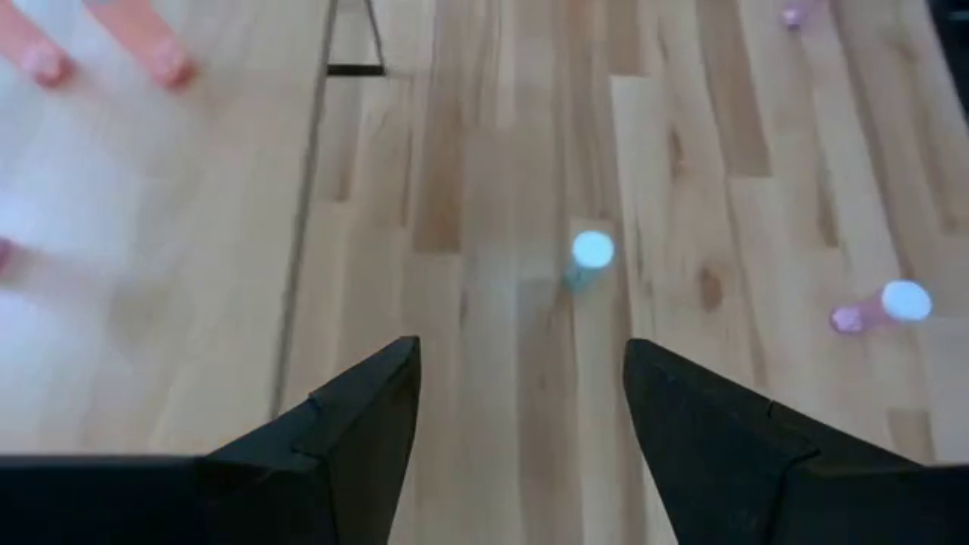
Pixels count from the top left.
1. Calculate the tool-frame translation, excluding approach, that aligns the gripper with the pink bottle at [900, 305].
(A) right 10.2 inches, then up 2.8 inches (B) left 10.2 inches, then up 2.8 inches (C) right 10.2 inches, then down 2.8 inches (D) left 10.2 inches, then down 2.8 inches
(C)
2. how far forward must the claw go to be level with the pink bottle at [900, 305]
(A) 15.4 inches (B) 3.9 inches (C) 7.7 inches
(C)
